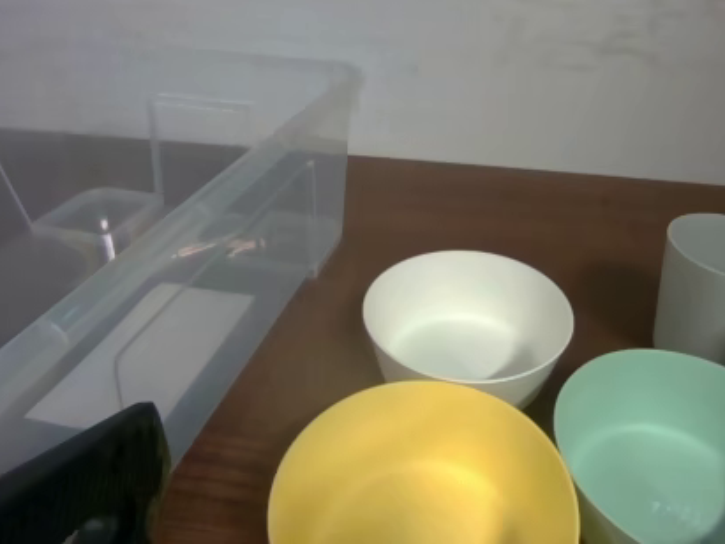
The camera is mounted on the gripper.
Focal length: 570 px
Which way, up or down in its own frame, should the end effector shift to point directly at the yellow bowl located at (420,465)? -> down
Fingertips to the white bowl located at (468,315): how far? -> 28.7 centimetres
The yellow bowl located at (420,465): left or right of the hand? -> left
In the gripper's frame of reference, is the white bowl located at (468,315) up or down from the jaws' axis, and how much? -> down 14.2 centimetres
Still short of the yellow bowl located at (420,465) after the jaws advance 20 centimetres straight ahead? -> no
